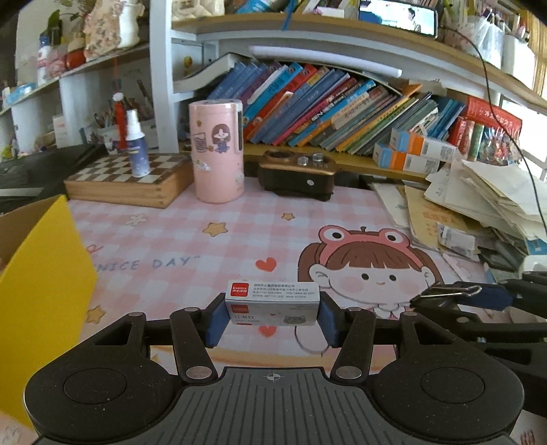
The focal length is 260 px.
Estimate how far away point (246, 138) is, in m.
0.532
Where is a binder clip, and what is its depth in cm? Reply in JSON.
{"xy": [444, 296], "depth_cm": 14.2}
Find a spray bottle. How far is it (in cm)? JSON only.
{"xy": [137, 143], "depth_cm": 35.0}
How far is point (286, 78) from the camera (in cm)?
45.0
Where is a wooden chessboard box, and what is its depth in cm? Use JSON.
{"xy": [129, 181], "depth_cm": 37.4}
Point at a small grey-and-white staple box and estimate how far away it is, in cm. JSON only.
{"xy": [271, 303], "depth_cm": 12.9}
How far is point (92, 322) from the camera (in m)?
0.209
